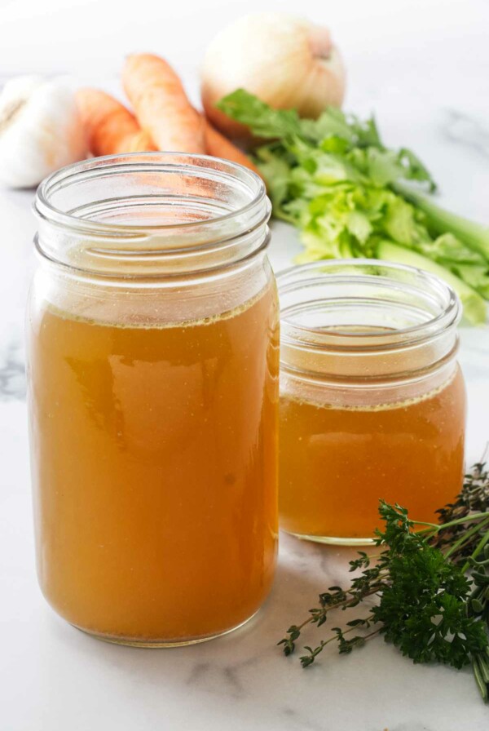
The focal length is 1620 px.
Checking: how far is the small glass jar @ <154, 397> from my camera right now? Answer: 0.561 metres
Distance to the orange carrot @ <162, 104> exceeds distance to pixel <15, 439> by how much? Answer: 0.310 metres
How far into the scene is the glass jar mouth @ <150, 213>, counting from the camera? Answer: 0.614 metres
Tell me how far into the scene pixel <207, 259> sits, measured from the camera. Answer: 0.560 metres
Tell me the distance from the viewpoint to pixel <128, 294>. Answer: 0.558 metres
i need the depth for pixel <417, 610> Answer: 0.582 metres
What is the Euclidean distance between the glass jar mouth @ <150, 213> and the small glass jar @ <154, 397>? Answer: 0.087 metres
